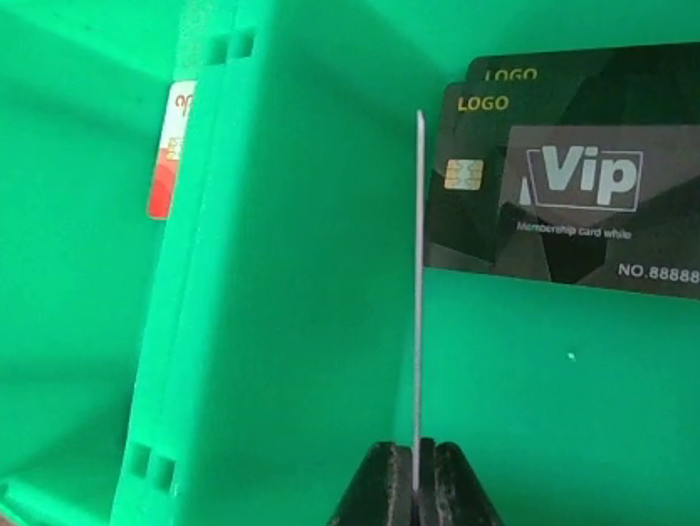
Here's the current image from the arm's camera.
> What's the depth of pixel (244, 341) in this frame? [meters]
About 0.141m
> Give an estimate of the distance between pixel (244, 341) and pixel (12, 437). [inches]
About 5.2in
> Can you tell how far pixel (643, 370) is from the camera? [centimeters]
About 15.6cm
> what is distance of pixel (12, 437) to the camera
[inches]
About 9.0in
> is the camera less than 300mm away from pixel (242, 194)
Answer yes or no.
Yes
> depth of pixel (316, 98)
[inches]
About 6.0in
